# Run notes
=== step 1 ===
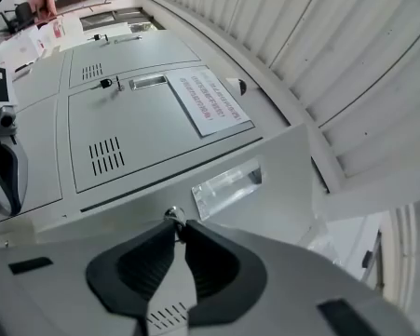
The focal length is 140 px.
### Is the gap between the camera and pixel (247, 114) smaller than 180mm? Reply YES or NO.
NO

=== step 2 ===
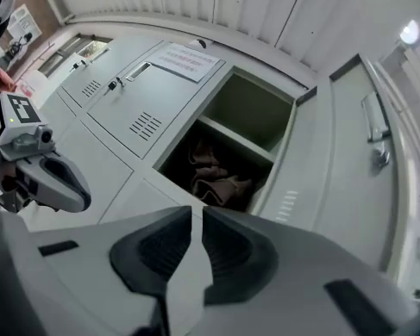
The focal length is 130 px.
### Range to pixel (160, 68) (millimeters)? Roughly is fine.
327mm

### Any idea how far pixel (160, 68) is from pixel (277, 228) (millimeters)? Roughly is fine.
481mm

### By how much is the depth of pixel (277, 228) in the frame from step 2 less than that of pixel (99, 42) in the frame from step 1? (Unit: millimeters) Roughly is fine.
217mm

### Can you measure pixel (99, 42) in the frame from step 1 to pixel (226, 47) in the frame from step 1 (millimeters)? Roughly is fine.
1381mm

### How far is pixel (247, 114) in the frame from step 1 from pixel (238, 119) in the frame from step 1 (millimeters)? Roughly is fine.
40mm

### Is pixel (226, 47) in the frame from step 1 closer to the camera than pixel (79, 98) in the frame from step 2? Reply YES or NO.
NO

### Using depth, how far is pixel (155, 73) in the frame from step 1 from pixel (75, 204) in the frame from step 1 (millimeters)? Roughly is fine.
379mm

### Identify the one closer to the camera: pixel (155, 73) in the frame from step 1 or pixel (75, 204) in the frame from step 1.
Pixel (75, 204) in the frame from step 1

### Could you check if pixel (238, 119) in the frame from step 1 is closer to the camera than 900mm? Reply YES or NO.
YES

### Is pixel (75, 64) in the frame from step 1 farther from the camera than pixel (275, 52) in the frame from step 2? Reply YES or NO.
NO

